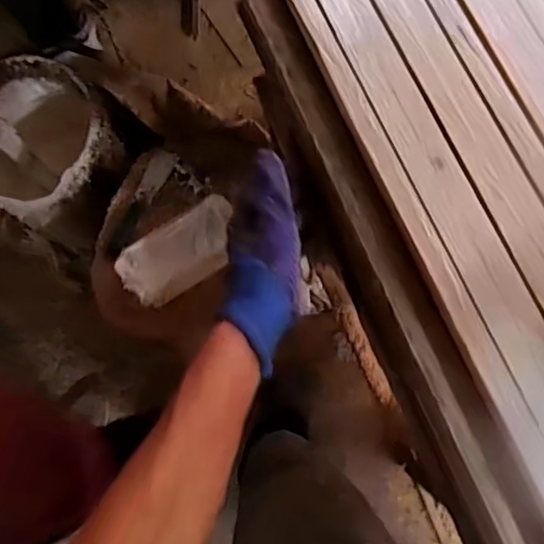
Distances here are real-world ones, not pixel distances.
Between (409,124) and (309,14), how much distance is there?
0.132 metres

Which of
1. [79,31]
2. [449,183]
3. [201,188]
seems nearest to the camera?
[449,183]

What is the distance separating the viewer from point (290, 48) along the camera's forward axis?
0.518 meters

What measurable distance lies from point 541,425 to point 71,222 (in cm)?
94.7

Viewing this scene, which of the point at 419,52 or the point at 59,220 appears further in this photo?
the point at 59,220

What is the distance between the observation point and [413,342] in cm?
44.2

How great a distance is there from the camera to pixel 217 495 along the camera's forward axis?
0.392 meters

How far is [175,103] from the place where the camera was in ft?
4.058

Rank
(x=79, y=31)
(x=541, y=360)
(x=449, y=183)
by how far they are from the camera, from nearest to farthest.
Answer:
1. (x=541, y=360)
2. (x=449, y=183)
3. (x=79, y=31)

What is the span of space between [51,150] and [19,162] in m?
0.071

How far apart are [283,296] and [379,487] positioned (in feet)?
3.061

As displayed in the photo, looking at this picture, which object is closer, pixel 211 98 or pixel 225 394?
pixel 225 394

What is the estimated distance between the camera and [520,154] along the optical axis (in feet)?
1.430

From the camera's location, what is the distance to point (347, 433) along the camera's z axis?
124.6 centimetres

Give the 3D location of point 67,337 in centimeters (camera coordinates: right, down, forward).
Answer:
(-48.6, 15.7, 136.6)

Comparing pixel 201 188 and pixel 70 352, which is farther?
pixel 70 352

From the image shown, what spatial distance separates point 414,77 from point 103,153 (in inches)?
28.70

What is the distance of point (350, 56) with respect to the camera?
1.559 ft

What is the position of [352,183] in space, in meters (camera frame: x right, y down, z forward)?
(0.066, -0.073, 0.476)

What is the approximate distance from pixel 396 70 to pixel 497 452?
0.304 metres

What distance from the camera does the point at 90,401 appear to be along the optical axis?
50.29 inches

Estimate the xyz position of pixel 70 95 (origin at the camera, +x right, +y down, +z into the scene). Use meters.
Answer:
(-0.405, -0.352, 1.162)

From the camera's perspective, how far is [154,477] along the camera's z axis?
368mm
